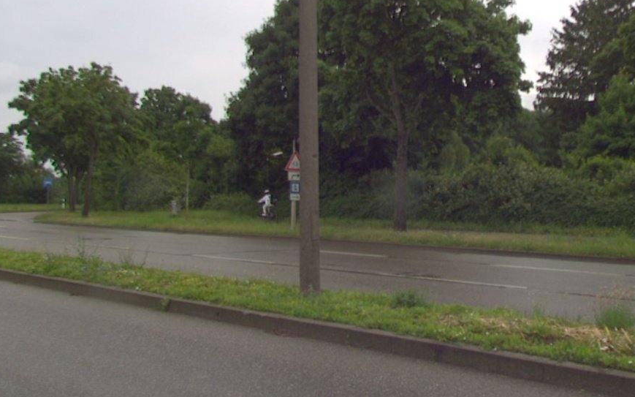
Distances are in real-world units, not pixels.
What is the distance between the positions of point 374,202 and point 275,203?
5.15 m

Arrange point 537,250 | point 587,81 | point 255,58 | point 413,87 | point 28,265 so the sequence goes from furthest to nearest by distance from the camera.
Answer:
point 587,81 → point 255,58 → point 413,87 → point 537,250 → point 28,265

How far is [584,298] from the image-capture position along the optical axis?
1002 centimetres

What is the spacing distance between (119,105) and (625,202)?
31140 millimetres

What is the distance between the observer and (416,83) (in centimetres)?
2556

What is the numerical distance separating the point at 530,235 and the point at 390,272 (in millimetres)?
8635

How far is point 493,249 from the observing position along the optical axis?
780 inches

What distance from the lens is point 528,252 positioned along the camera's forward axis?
19.0 meters

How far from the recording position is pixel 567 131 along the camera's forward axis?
49478 millimetres

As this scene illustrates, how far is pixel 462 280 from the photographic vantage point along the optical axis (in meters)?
12.6

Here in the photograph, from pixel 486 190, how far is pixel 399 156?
7271mm

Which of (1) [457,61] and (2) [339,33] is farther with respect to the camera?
(2) [339,33]

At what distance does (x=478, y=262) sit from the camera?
1701 centimetres

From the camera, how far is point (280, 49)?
3579 cm

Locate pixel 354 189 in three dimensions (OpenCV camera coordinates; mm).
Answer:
(1856, -429, 35358)

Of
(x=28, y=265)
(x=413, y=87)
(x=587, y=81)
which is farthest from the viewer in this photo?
(x=587, y=81)

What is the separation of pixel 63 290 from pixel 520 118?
54.0 ft

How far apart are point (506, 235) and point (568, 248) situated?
4.08m

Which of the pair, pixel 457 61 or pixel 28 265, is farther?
pixel 457 61

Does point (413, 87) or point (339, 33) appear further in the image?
point (339, 33)

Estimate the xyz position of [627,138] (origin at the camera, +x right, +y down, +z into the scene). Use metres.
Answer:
(16.11, -3.02, 36.52)

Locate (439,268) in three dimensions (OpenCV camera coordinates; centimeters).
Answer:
(256, 142, 1516)

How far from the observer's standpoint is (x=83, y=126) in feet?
135
